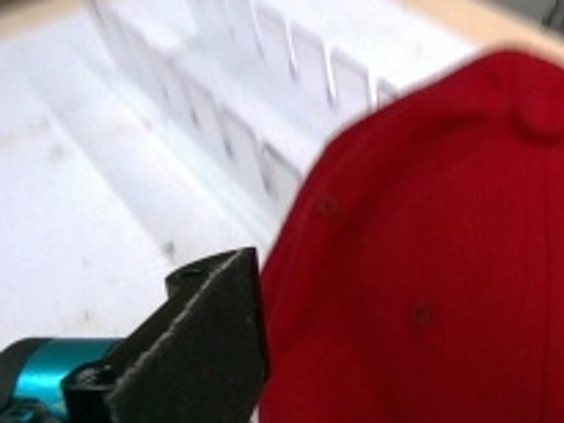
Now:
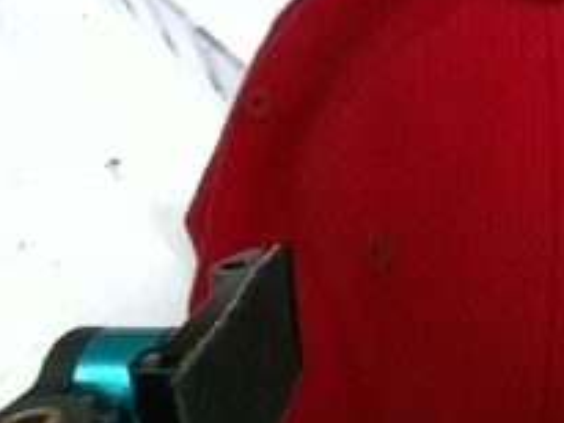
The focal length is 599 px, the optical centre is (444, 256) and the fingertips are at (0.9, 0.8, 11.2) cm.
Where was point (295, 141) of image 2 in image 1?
[357, 237]
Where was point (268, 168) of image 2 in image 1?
[333, 256]
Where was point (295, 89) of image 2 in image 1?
[357, 197]
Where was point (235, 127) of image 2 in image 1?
[307, 222]
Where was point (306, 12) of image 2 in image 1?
[368, 142]
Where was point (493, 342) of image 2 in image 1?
[505, 384]
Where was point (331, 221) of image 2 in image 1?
[385, 296]
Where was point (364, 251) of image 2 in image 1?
[410, 314]
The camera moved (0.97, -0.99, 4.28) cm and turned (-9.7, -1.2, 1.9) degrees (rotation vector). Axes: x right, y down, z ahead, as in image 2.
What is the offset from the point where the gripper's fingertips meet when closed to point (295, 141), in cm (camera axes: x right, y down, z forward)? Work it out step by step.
In image 1: (357, 237)
Lens distortion: small
With the camera's turn undone = (357, 237) rotated by (9.7, 1.2, -1.9) degrees = (366, 137)
Parallax in x = 366 − 295 = 71 px
Pixels from centre = 366 − 444 = -78 px
Depth = (focal length × move right − pixels from centre × move ahead) / parallax = (599 × 0.97 − (-78) × 4.28) / 71 = (581.03 − (-333.84)) / 71 = 914.87 / 71 = 12.9 cm
Right of the camera = (x − centre x) × depth / focal length = (295 − 444) × 12.9 / 599 = -3.2 cm
Down from the camera = (y − centre y) × depth / focal length = (141 − 256) × 12.9 / 599 = -2.5 cm
Offset = (right, down, depth) − fingertips = (-3.2, -2.5, 12.9) − (0.9, 0.8, 11.2) = (-4.1, -3.3, 1.7) cm
Would the fingertips close on that exact spot? no
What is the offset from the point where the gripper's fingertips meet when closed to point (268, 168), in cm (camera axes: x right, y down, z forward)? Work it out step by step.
In image 1: (333, 256)
Lens distortion: small
With the camera's turn undone = (333, 256) rotated by (9.7, 1.2, -1.9) degrees = (343, 157)
Parallax in x = 343 − 268 = 75 px
Pixels from centre = 343 − 444 = -101 px
Depth = (focal length × move right − pixels from centre × move ahead) / parallax = (599 × 0.97 − (-101) × 4.28) / 75 = (581.03 − (-432.28)) / 75 = 1013.31 / 75 = 13.5 cm
Right of the camera = (x − centre x) × depth / focal length = (268 − 444) × 13.5 / 599 = -4.0 cm
Down from the camera = (y − centre y) × depth / focal length = (168 − 256) × 13.5 / 599 = -2.0 cm
Offset = (right, down, depth) − fingertips = (-4.0, -2.0, 13.5) − (0.9, 0.8, 11.2) = (-4.9, -2.8, 2.3) cm
Would the fingertips close on that exact spot? no
